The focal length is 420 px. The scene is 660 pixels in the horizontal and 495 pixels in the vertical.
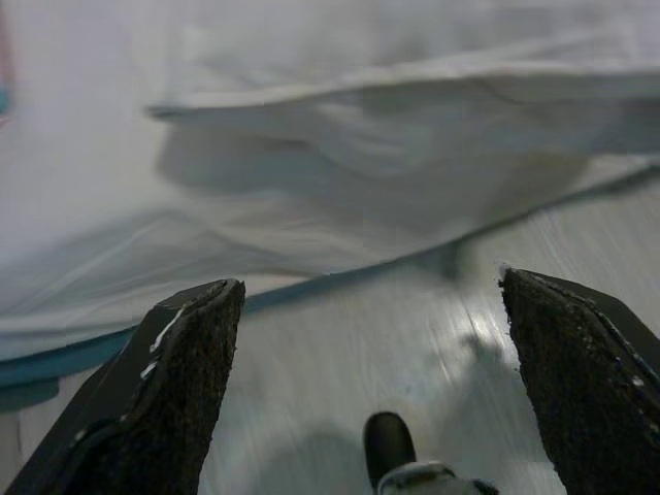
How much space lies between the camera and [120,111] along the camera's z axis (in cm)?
24.9

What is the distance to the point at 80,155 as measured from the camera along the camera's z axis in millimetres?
250

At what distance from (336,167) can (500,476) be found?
20.64 inches

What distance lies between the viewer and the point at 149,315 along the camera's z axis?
0.255ft

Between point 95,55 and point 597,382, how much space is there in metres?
0.302

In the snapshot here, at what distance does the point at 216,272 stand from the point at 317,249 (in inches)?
3.22

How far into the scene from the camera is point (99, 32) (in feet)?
0.851

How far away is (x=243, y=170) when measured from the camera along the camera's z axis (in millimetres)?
240

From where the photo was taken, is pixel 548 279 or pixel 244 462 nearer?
pixel 548 279

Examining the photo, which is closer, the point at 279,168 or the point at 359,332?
the point at 279,168

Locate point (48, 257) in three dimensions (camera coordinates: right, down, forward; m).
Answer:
(-0.176, 0.007, 0.259)

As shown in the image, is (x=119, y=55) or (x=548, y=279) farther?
(x=119, y=55)

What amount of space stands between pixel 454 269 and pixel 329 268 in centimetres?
31.1

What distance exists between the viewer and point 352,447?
593mm

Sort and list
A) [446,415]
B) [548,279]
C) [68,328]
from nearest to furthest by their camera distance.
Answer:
[548,279] → [68,328] → [446,415]

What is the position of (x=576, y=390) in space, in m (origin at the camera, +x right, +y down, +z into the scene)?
(0.043, 0.026, 0.074)

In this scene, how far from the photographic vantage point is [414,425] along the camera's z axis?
1.934 ft

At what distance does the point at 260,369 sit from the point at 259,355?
0.021 meters

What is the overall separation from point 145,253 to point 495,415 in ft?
1.691

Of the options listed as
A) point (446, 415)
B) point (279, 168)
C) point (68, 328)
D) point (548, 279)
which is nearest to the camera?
point (548, 279)

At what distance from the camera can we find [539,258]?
625mm

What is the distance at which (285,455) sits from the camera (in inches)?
23.69

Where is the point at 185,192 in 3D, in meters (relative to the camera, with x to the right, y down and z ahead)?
(-0.086, -0.031, 0.245)
